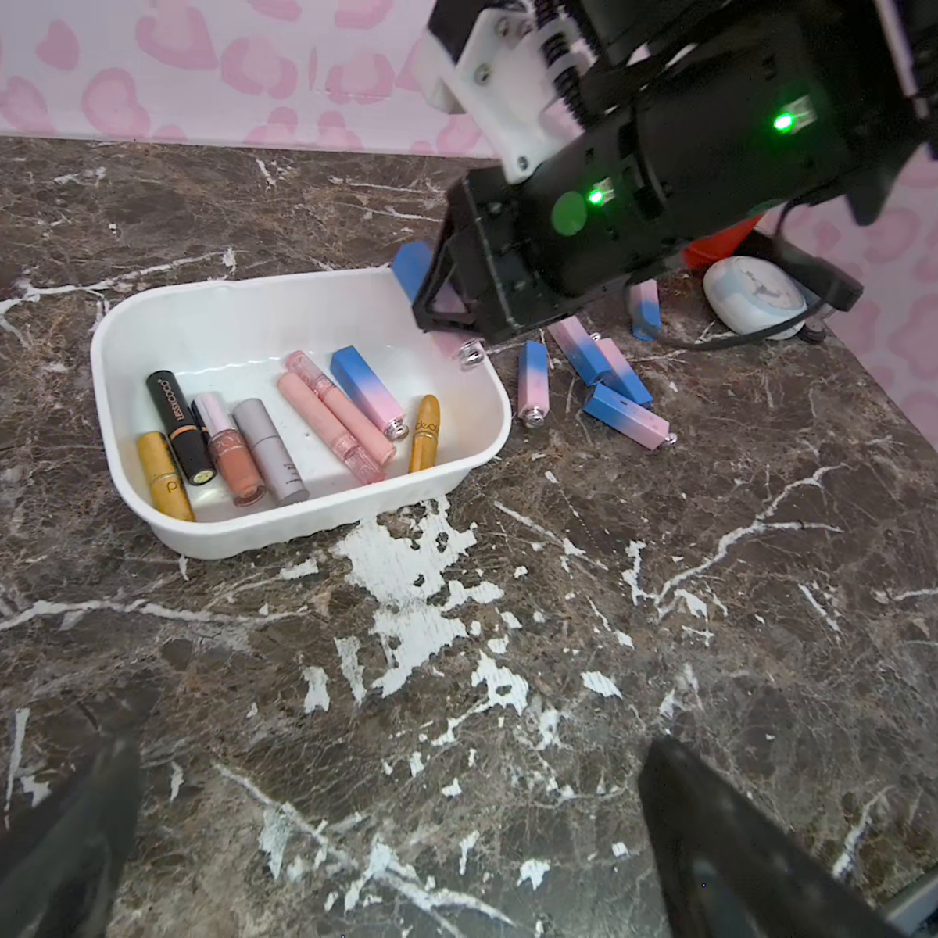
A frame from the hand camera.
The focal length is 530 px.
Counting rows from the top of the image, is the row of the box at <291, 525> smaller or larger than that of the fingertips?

smaller

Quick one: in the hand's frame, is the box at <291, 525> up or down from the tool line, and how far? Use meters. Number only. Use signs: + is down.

0.076

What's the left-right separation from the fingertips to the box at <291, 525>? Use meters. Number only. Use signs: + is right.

-0.058

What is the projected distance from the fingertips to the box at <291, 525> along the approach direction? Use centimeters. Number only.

19.0

